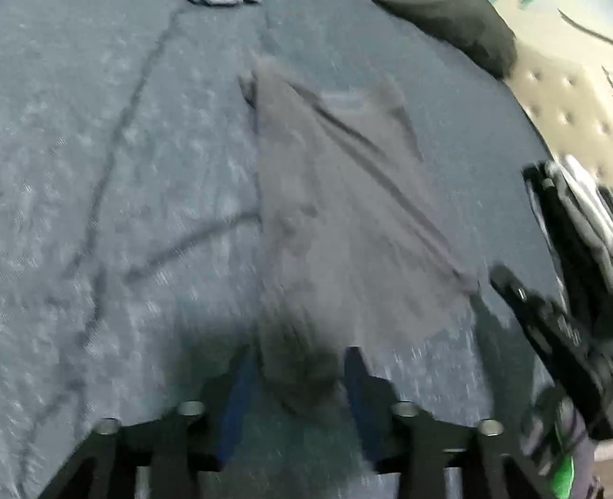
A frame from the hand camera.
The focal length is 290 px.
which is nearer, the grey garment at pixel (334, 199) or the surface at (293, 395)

The surface at (293, 395).

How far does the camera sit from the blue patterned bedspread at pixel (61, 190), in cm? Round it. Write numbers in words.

Fourteen centimetres.

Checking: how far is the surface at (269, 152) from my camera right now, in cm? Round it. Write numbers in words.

Twenty-two centimetres.

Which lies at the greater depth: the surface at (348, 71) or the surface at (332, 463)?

The surface at (348, 71).

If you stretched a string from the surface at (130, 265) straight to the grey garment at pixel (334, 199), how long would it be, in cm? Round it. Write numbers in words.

Fifteen centimetres.

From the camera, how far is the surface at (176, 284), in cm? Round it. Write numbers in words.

Sixteen centimetres.

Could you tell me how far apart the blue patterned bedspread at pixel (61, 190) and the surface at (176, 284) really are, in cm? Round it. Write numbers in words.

Eleven centimetres.

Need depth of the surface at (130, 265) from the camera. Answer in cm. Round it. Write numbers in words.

Fifteen centimetres.

